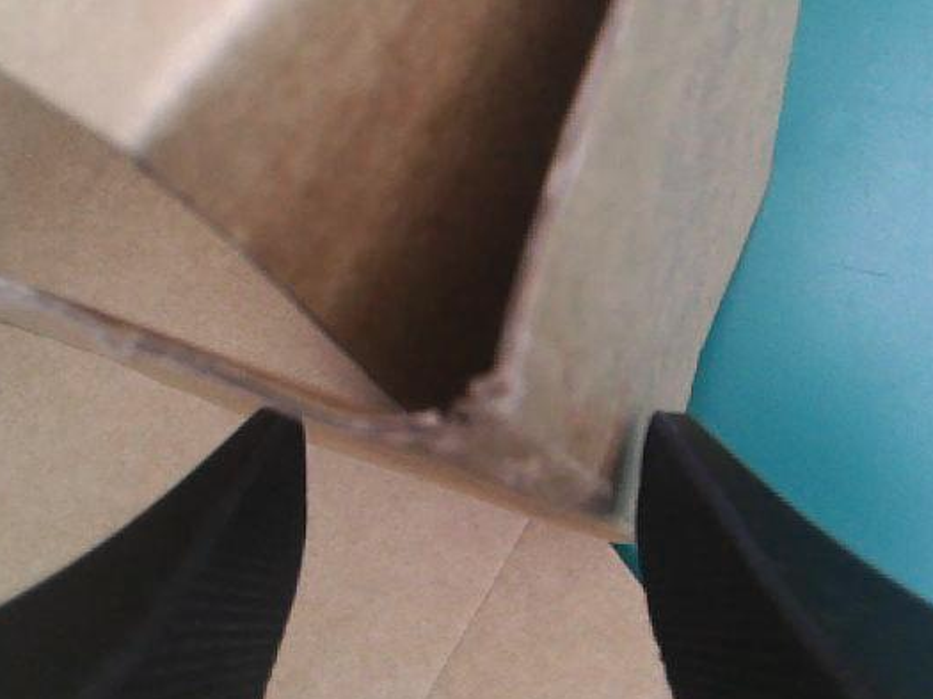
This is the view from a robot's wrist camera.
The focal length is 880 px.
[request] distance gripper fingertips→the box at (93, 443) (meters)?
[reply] 0.232 m.
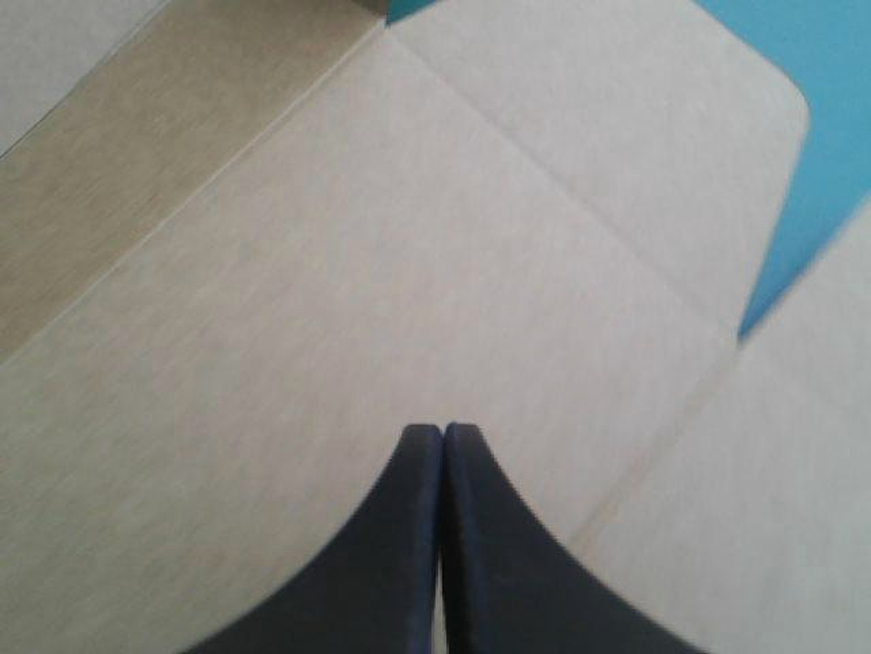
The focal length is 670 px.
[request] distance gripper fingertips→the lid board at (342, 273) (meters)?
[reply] 0.167 m.
